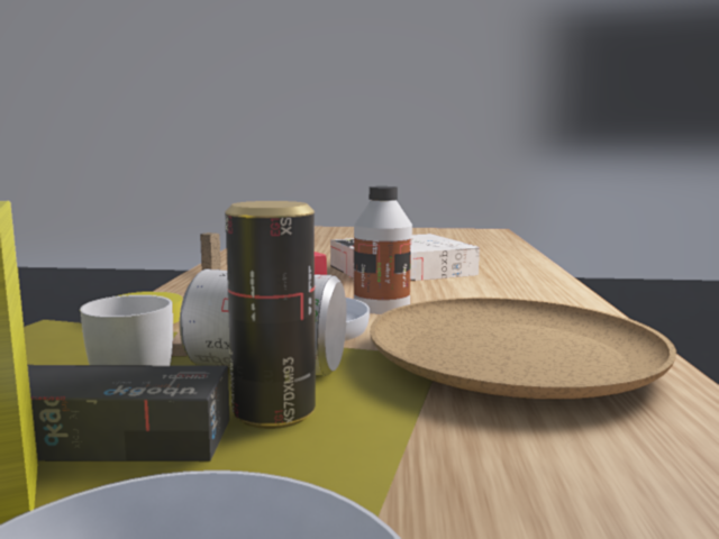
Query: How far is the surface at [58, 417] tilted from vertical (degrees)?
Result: Approx. 0°
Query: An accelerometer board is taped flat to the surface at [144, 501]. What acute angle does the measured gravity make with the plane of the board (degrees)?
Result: Approx. 15°
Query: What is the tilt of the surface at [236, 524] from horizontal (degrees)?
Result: Approx. 50°
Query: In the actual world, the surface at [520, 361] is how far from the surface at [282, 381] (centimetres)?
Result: Approx. 20.5 cm
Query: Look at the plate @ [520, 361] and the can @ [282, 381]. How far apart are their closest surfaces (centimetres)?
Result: Approx. 6.5 cm
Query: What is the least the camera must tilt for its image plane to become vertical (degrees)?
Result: Approx. 11°
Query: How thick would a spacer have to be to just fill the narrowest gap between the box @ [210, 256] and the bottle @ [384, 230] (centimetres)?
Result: Approx. 23.4 cm
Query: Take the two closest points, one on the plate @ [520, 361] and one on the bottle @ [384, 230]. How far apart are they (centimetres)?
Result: Approx. 4.8 cm
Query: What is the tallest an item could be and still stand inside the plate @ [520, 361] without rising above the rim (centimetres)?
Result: Approx. 1.8 cm
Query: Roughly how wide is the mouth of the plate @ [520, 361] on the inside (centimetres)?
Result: Approx. 22.4 cm
